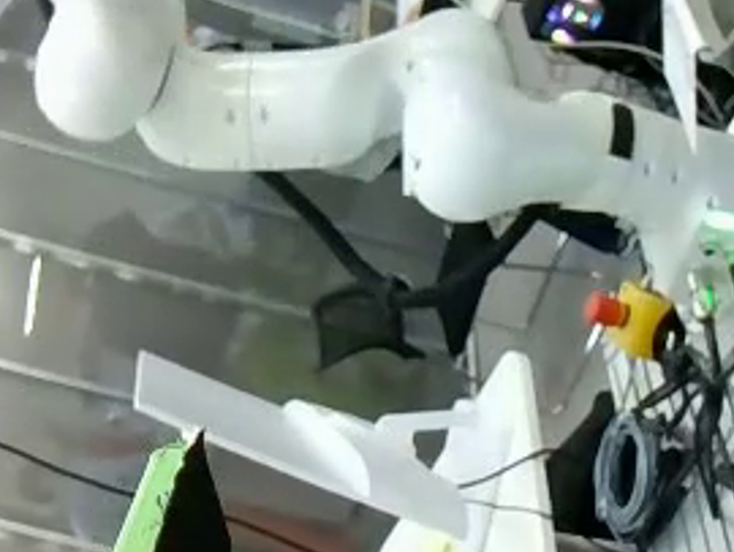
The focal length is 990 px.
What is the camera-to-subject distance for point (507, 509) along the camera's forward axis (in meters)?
1.134

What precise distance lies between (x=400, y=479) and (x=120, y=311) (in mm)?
2626

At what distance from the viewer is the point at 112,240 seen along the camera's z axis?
3741 mm

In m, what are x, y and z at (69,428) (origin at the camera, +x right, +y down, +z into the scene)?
(-0.989, 0.509, 3.155)

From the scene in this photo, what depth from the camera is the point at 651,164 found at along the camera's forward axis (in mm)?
890

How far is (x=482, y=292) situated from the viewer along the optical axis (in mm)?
3101

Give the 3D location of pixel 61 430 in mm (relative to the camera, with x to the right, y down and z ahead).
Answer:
(-1011, 515, 3133)

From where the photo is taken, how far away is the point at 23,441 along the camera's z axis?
3061 millimetres

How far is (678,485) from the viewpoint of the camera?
3.268ft

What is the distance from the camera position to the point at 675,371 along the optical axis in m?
1.047

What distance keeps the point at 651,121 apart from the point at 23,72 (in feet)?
12.343

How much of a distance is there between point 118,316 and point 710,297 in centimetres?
282.5

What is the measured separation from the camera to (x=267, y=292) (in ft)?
12.746

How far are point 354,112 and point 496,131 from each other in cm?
12.3

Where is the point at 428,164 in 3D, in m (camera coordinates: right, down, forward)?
(0.053, -0.097, 0.854)

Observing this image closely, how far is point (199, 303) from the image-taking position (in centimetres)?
371.2
